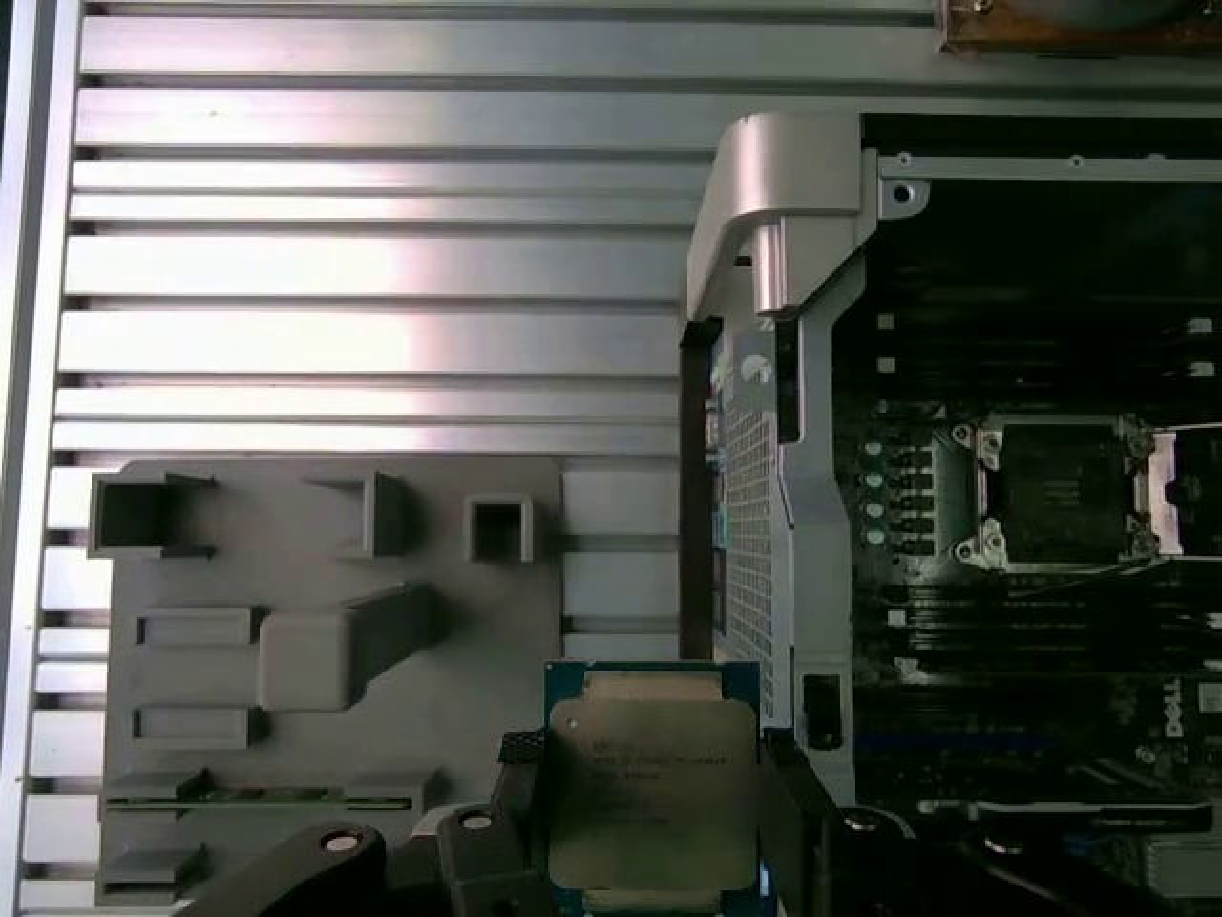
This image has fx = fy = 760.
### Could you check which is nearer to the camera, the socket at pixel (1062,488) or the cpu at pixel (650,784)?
The cpu

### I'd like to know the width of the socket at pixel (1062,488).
61 mm

